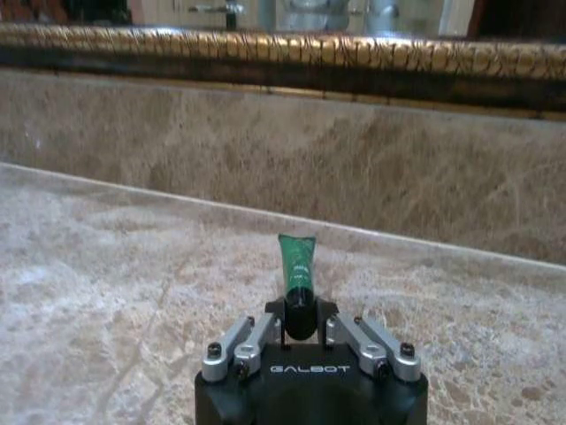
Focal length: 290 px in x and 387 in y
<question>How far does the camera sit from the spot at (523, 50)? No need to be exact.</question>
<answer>The camera is 28 cm from the spot at (523, 50).</answer>
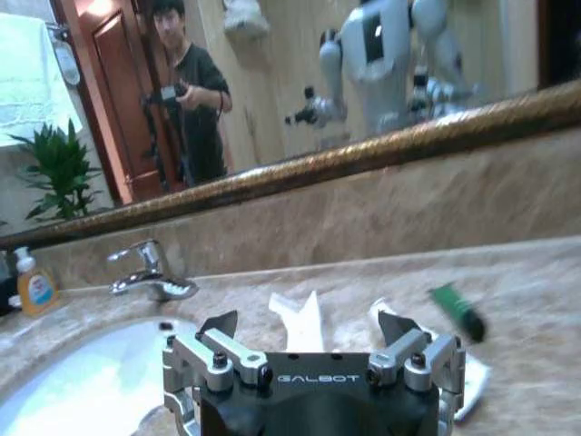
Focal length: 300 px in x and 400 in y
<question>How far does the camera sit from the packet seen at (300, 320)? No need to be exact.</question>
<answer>The camera is 46 cm from the packet seen at (300, 320).</answer>
